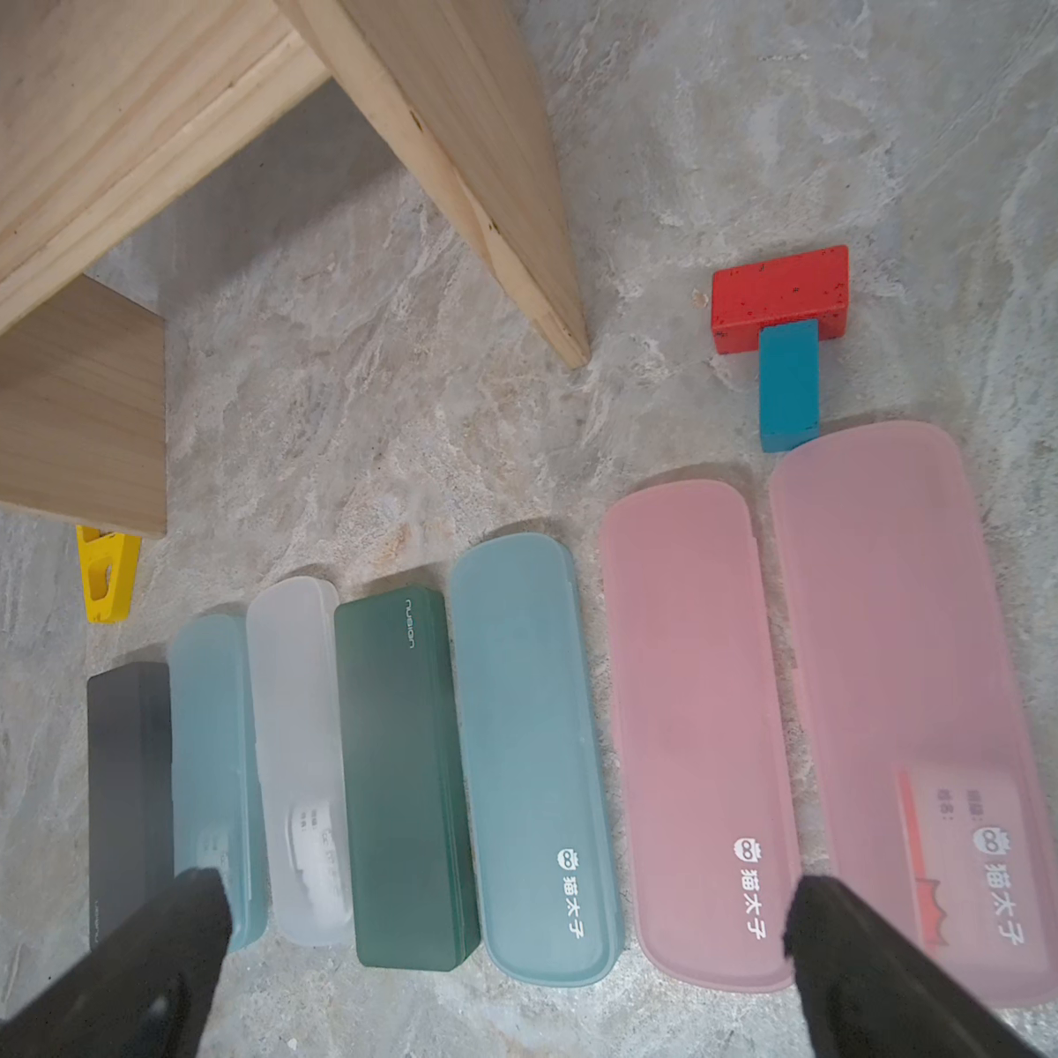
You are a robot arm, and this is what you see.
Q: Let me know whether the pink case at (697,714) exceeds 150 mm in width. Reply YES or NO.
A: NO
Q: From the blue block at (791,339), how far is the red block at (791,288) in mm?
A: 22 mm
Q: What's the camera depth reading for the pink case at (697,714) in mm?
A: 297 mm
